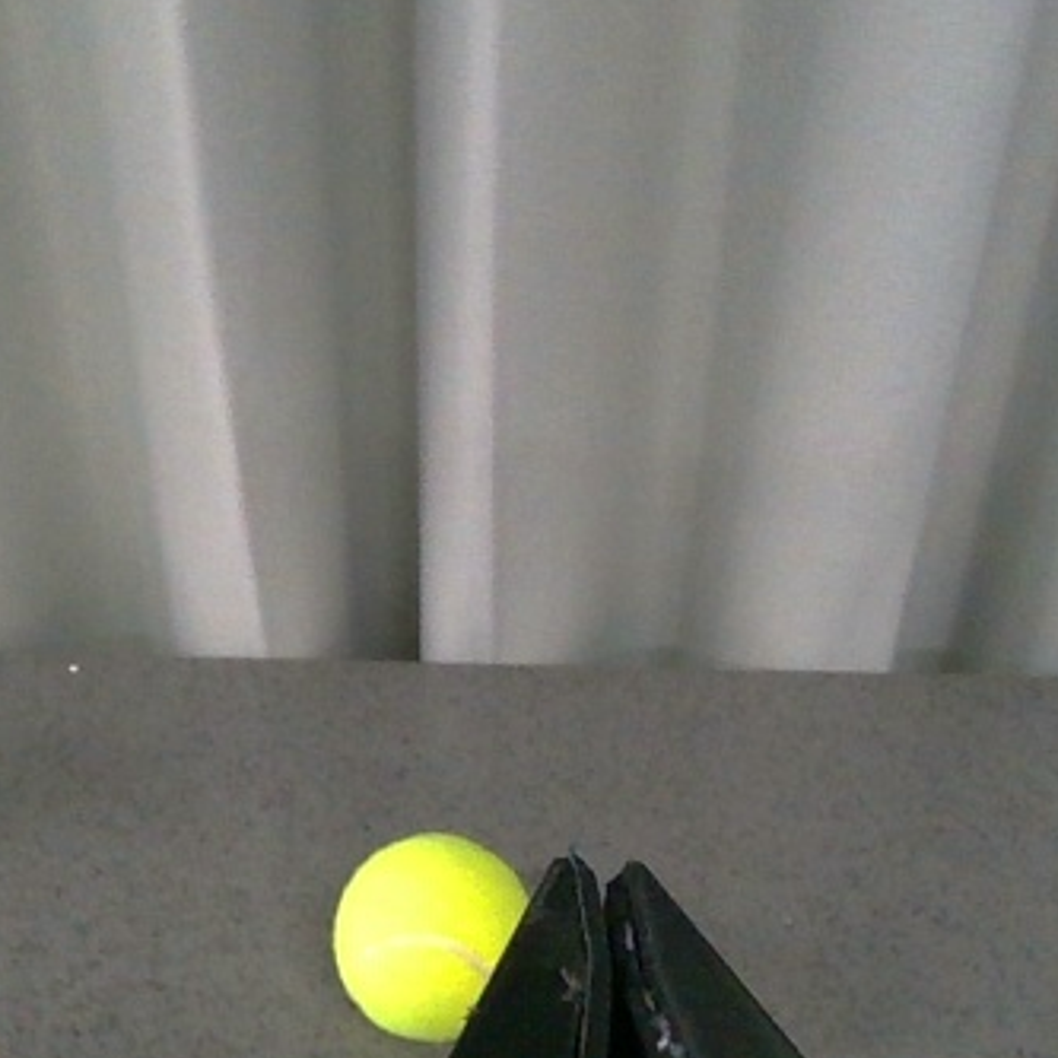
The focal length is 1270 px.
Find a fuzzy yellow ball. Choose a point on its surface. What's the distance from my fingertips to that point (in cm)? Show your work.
Where the fingertips would meet: pixel (567, 896), depth ≈ 10.0 cm
Fuzzy yellow ball: pixel (427, 916), depth ≈ 39.7 cm
Ahead = object depth - fingertip depth = 39.7 - 10.0 = 29.7 cm
Right of the fingertips ≈ -2.1 cm
Down from the fingertips ≈ 7.3 cm
Total distance = sqrt(ahead^2 + right^2 + down^2) = sqrt(29.7^2 + (-2.1)^2 + 7.3^2) = 30.7 cm
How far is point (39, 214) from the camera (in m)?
0.527
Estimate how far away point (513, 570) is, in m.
0.598
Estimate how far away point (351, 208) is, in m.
0.528
